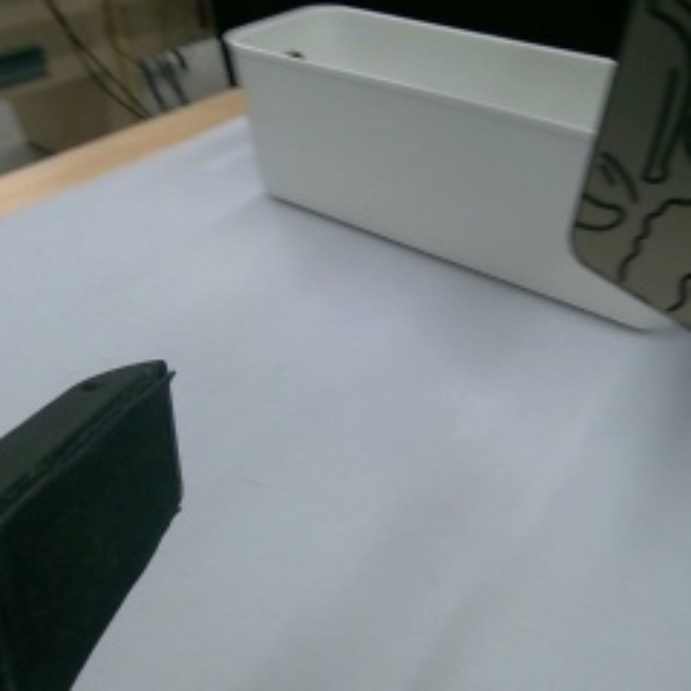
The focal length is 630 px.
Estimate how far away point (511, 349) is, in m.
0.294
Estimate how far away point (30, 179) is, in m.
0.451
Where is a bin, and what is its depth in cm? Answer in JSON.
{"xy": [436, 159], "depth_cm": 30.4}
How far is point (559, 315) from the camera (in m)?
0.313
